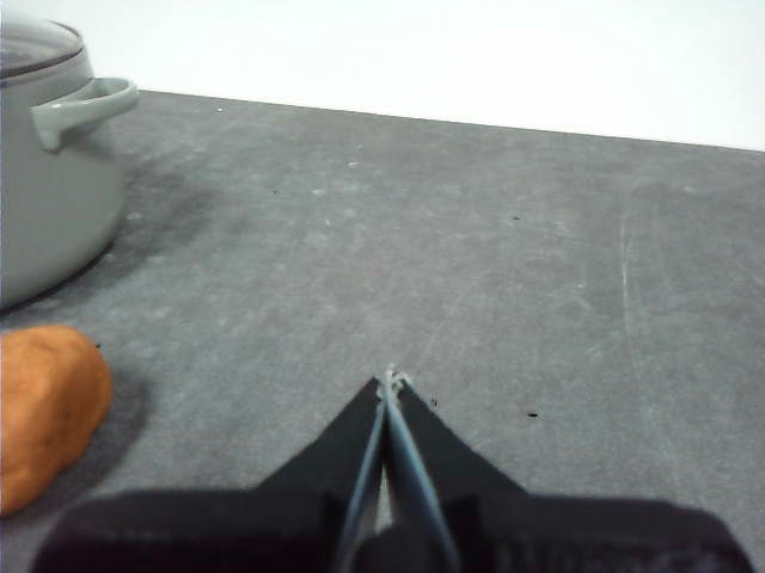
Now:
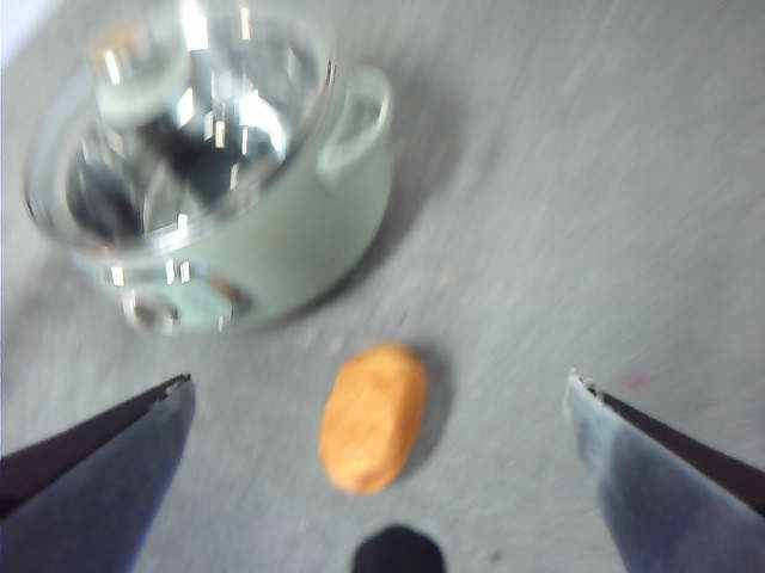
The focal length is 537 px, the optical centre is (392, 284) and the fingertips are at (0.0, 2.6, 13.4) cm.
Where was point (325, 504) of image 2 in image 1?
out of view
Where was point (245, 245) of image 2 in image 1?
out of view
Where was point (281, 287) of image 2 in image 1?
out of view
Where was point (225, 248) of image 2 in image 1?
out of view
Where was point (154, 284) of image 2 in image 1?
out of view
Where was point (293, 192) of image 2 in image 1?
out of view
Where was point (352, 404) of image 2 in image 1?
out of view
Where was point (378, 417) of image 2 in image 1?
[28, 375]
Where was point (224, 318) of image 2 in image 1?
out of view
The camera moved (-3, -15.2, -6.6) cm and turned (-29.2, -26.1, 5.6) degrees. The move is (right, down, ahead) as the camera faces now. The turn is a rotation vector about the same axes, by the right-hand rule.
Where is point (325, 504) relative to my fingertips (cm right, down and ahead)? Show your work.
In image 1: out of view, so can't triangulate
Depth ≈ 35.4 cm
Right of the camera ≈ -4.3 cm
Down from the camera ≈ 14.4 cm
Offset = (right, down, depth) − fingertips = (-4.3, 14.4, 35.4) − (0.0, 2.6, 13.4) = (-4.3, 11.8, 22.0) cm
Would closing now pinch that exact spot? no
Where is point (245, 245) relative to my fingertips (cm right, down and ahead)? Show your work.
In image 1: out of view, so can't triangulate
Depth ≈ 33.2 cm
Right of the camera = (x − centre x) × depth ÷ focal length = (245 − 392) × 33.2 ÷ 537 = -9.1 cm
Down from the camera = (y − centre y) × depth ÷ focal length = (245 − 284) × 33.2 ÷ 537 = -2.4 cm
Offset = (right, down, depth) − fingertips = (-9.1, -2.4, 33.2) − (0.0, 2.6, 13.4) = (-9.1, -5.0, 19.8) cm
Would closing now pinch that exact spot? no
